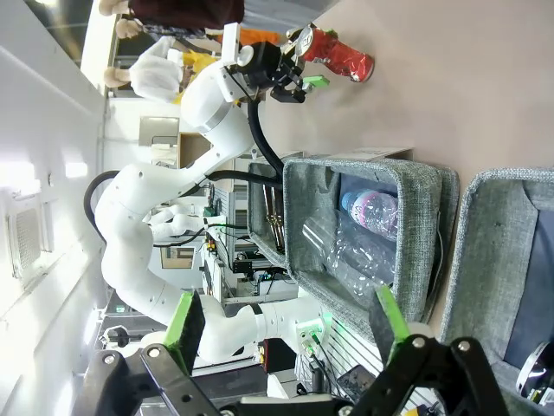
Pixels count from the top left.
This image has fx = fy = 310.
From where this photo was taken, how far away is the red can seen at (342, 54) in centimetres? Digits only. 44.4
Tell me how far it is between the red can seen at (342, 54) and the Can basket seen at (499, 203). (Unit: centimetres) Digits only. 33.3
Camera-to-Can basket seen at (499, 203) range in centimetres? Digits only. 24.4
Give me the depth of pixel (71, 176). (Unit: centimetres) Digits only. 344.1
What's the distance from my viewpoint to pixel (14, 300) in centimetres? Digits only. 185.5
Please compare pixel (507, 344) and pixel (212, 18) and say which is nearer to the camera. pixel (507, 344)
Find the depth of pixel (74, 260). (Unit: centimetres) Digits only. 342.4
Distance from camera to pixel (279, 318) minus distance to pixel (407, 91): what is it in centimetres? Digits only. 51.4
